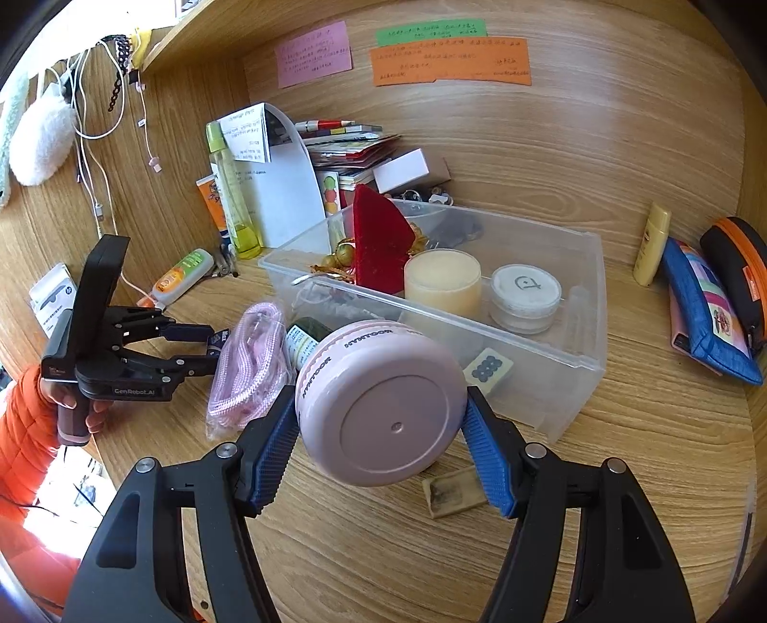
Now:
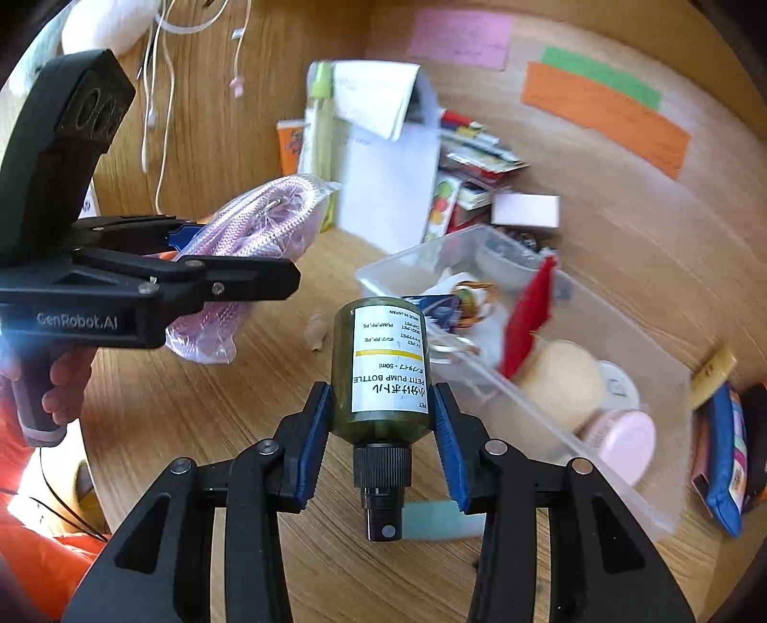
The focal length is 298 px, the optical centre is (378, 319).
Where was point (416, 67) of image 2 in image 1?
[263, 103]
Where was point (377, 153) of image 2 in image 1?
[272, 177]
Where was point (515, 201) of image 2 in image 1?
[389, 167]
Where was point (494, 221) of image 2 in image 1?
[380, 191]
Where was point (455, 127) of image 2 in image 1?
[329, 130]
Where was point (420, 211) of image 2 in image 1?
[317, 207]
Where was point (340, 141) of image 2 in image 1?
[246, 177]
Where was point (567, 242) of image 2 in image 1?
[458, 182]
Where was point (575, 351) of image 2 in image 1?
[441, 253]
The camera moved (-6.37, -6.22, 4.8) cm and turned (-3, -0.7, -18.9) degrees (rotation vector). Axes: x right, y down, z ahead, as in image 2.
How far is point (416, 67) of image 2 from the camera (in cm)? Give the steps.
In image 1: (263, 103)
Lens distortion: too large to triangulate
Depth by eye: about 16.5 cm
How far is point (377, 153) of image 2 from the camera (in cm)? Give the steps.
In image 1: (272, 177)
Lens distortion: too large to triangulate
Depth by eye: about 29.1 cm
